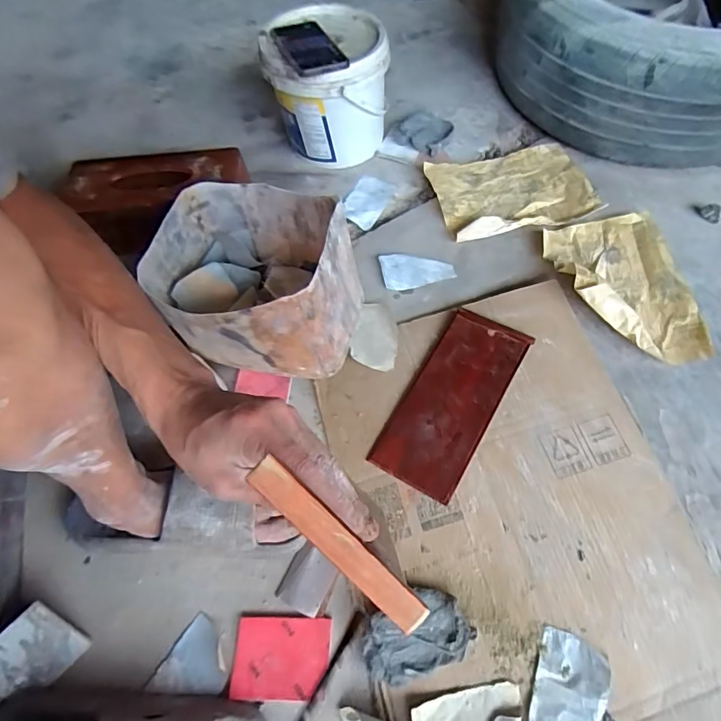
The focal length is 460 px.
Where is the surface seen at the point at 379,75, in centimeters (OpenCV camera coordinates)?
(3.2, -44.7, 71.7)

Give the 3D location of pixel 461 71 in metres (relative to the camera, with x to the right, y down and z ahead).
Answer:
(0.217, -0.613, 0.953)

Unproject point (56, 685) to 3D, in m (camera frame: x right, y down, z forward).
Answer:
(-0.309, 0.334, 0.508)

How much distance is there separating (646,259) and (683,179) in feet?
0.641

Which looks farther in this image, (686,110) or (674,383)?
(686,110)

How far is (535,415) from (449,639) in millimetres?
276

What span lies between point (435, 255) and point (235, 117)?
0.529 metres

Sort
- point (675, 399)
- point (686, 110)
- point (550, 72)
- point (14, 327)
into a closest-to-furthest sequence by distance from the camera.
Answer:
point (14, 327) → point (675, 399) → point (686, 110) → point (550, 72)

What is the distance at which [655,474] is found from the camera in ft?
1.753

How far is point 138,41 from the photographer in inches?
43.16

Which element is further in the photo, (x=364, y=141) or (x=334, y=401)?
(x=364, y=141)

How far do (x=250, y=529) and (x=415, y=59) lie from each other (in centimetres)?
97.8

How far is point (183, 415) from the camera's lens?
32.2cm

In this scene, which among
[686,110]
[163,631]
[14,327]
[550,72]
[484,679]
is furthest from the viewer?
[550,72]

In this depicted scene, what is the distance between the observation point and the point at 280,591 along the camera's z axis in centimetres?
53.0

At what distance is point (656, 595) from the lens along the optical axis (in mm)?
483

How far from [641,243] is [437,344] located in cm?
38.1

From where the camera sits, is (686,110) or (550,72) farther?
(550,72)

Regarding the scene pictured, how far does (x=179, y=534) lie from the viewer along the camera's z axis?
502 millimetres

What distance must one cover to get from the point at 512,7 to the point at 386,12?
13.64 inches

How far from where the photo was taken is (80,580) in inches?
22.06

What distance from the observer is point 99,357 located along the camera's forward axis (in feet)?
1.109

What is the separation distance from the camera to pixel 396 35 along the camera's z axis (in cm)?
101.1
